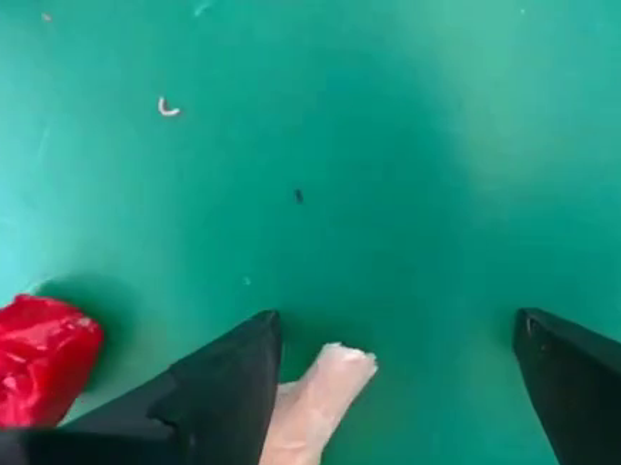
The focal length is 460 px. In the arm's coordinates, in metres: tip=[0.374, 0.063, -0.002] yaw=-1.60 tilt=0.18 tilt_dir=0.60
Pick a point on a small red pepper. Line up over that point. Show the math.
Small red pepper: pixel (22, 360)
Going straight down, the gripper lands at: (391, 331)
Gap right in the picture ≈ -0.078 m
Gap up in the picture ≈ -0.001 m
Picture right, in the arm's axes = (cos(yaw), sin(yaw)) = (cos(-1.60), sin(-1.60)) = (-0.029, -1.000)
Picture up, in the arm's axes = (-sin(yaw), cos(yaw)) = (1.000, -0.029)
Move = gap right × picture right + gap up × picture up = -0.078 × (-0.029, -1.000) + (-0.001) × (1.000, -0.029) = (0.001, 0.078) m
New position = tip + move = (0.374, 0.063) + (0.001, 0.078) = (0.375, 0.141) m
Distance to move = √(0.001² + 0.078²) = 0.078 m
Lined up before the move (within 0.02 m)? 0.078 ≥ 0.02, so no
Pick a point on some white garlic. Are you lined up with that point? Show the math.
White garlic: pixel (315, 405)
Going straight down, the gripper lands at: (391, 331)
Gap right in the picture ≈ -0.018 m
Gap up in the picture ≈ -0.019 m
Picture right, in the arm's axes = (cos(yaw), sin(yaw)) = (cos(-1.60), sin(-1.60)) = (-0.029, -1.000)
Picture up, in the arm's axes = (-sin(yaw), cos(yaw)) = (1.000, -0.029)
Move = gap right × picture right + gap up × picture up = -0.018 × (-0.029, -1.000) + (-0.019) × (1.000, -0.029) = (-0.018, 0.019) m
New position = tip + move = (0.374, 0.063) + (-0.018, 0.019) = (0.356, 0.082) m
Distance to move = √((-0.018)² + 0.019²) = 0.026 m
Lined up (within 0.02 m)? 0.026 ≥ 0.02, so no
